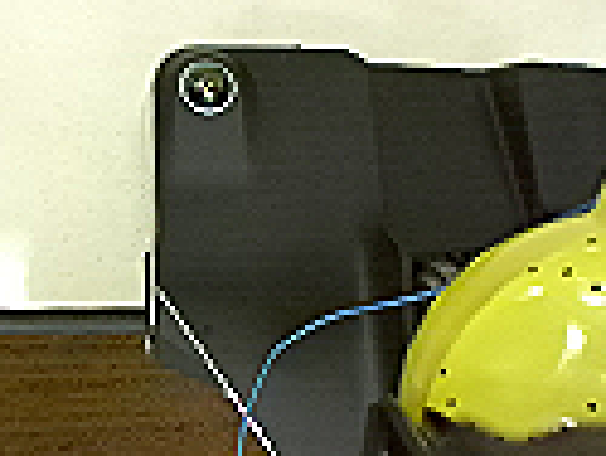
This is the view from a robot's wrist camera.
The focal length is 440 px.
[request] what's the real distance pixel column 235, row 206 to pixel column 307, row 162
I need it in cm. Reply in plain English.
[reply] A straight line from pixel column 235, row 206 to pixel column 307, row 162 would be 8.7 cm long.
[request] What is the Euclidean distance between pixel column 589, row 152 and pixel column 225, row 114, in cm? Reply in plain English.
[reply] The segment joining pixel column 589, row 152 and pixel column 225, row 114 has a length of 43.7 cm.
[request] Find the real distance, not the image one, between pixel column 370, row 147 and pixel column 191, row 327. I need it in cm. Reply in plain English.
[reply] From pixel column 370, row 147 to pixel column 191, row 327 it is 25.5 cm.
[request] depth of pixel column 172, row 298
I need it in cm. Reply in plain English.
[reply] The range from the camera to pixel column 172, row 298 is 41.0 cm.
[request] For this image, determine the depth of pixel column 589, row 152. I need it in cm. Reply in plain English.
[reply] Pixel column 589, row 152 lies at roughly 52.6 cm from the camera.
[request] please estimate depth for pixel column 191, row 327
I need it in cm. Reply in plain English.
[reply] The photo places pixel column 191, row 327 at a depth of 40.7 cm.
